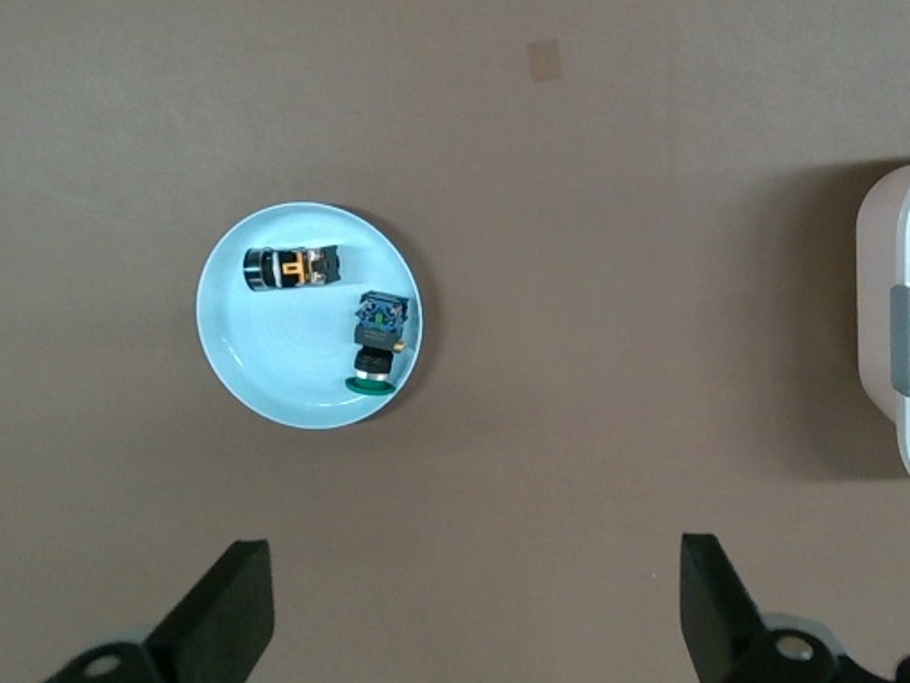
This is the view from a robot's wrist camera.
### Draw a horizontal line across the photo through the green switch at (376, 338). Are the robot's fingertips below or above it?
Below.

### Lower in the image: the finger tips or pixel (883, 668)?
Pixel (883, 668).

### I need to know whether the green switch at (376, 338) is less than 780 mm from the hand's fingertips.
Yes.

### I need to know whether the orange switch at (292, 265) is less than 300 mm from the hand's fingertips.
No.

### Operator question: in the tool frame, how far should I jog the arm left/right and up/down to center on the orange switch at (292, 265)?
168 mm left, 48 mm up.

